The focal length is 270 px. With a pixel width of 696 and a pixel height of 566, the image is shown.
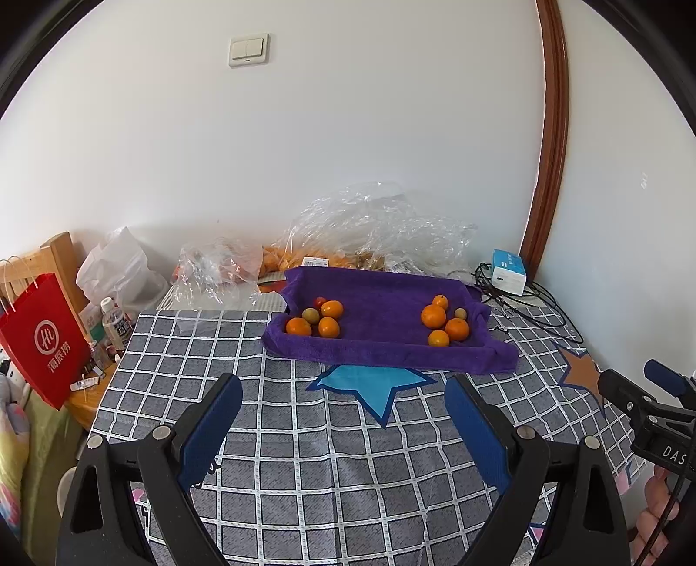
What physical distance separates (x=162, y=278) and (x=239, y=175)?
33.1 centimetres

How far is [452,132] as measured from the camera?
0.510 meters

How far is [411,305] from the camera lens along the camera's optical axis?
1.599ft

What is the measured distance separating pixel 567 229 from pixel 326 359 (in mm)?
715

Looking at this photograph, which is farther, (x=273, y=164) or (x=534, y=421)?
(x=273, y=164)

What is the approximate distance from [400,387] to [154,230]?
69.6 cm

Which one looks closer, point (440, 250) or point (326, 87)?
point (326, 87)

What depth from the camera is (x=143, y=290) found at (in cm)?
51.5

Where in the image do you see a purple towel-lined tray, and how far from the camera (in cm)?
(383, 305), 48.6 cm

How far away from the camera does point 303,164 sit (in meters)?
0.538

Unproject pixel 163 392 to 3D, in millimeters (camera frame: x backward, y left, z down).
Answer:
(-290, 245, 123)

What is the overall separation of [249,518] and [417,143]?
0.722m

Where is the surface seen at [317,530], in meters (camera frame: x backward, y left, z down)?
(-0.185, 0.024, 0.216)

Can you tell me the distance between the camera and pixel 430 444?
0.268 m

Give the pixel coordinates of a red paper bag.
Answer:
(41, 340)

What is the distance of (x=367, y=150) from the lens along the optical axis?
53.2 cm

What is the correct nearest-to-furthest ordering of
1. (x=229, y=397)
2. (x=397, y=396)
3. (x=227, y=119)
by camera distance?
(x=229, y=397)
(x=397, y=396)
(x=227, y=119)

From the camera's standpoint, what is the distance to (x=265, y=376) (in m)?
0.338

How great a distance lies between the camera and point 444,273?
1.943 feet
